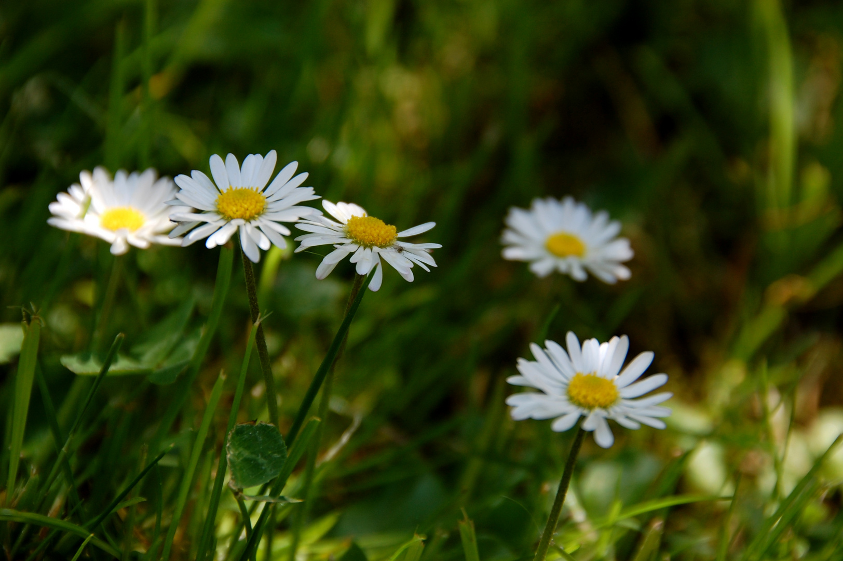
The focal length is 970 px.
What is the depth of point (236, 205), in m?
0.14
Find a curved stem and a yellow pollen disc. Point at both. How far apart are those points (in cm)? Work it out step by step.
Curved stem: pixel (260, 342), depth ≈ 14.0 cm
Yellow pollen disc: pixel (592, 391), depth ≈ 13.9 cm
Difference in the image plane ≈ 4.8 cm
Depth difference = 14.0 - 13.9 = 0.1 cm
Distance = sqrt(difference in the image plane^2 + depth difference^2) = sqrt(4.8^2 + 0.1^2) = 4.8 cm
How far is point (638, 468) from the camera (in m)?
0.20
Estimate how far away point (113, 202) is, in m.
0.17
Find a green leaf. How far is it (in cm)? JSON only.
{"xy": [255, 454], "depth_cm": 13.5}
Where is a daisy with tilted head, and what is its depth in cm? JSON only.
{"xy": [248, 218], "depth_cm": 14.2}
